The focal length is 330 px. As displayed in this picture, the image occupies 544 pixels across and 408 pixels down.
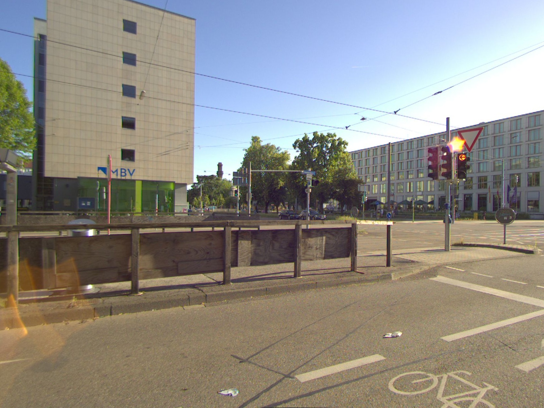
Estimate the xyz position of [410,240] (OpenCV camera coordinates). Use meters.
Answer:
(6.17, 1.56, 14.43)

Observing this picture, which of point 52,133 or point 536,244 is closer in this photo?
point 536,244

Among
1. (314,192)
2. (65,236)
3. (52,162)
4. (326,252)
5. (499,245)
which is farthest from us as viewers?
(314,192)

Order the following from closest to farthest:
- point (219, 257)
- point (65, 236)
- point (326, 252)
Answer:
point (65, 236) < point (219, 257) < point (326, 252)

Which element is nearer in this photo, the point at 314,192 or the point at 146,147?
the point at 146,147

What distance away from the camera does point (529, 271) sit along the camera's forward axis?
24.8 feet

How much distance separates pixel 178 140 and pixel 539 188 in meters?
75.4

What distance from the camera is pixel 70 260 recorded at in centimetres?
486

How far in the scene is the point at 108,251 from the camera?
507cm

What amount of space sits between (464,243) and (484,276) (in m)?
6.41

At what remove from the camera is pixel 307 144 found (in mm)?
65709

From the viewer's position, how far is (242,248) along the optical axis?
5996mm

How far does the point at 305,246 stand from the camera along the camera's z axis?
6569 mm

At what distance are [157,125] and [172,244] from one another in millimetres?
35820

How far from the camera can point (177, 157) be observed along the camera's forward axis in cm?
3922

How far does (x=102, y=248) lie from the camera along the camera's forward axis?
5.06 meters

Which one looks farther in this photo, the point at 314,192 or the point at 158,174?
the point at 314,192

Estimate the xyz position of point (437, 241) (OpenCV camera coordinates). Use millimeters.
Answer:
(7220, 1564, 14146)

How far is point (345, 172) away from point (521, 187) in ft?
150

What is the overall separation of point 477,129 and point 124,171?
30.7 meters

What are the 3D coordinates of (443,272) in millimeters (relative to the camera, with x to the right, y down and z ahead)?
(3938, 1499, 7389)

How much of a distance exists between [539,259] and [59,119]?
128 ft

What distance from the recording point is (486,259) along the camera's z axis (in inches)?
353
